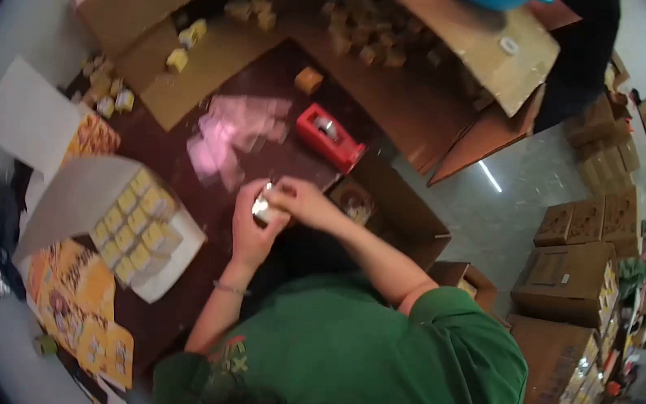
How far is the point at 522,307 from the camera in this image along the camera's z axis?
96.7 cm

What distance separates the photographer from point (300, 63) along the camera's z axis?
0.559m

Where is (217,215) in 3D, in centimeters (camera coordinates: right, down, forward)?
(-22.2, 2.9, 49.2)

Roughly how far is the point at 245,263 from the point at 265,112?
0.347 m

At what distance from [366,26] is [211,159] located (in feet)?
1.797

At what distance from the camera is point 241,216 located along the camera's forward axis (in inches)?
14.59

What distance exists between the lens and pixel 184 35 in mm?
482

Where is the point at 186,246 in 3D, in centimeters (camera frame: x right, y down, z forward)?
(-28.1, 9.3, 45.1)

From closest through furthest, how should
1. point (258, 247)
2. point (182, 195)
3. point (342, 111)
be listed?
point (258, 247) < point (182, 195) < point (342, 111)

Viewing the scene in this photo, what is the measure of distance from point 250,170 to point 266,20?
16.94 inches

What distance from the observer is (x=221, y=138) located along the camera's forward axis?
0.513 meters

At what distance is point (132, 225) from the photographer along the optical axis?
0.376 metres

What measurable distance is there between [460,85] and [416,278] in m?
0.567

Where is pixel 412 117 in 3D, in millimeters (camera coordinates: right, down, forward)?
(220, -209, 564)

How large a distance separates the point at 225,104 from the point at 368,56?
382 mm

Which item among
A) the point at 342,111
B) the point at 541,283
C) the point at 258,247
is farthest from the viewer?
the point at 541,283

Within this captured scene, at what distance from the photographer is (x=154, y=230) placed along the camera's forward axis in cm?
38.5

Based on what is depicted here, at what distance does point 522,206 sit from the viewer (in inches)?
56.45

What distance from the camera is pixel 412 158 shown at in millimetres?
562

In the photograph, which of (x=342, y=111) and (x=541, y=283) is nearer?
(x=342, y=111)

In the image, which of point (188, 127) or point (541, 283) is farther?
point (541, 283)

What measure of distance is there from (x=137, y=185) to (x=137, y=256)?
13.8 centimetres
